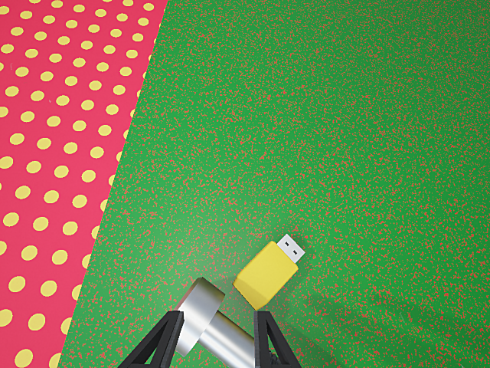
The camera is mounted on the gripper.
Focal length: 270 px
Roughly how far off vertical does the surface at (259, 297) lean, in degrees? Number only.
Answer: 86
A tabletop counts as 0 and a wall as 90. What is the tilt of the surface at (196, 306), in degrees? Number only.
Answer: 19
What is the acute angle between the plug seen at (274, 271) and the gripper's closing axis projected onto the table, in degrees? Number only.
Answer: 44
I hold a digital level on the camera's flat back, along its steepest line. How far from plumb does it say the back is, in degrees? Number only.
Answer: 70
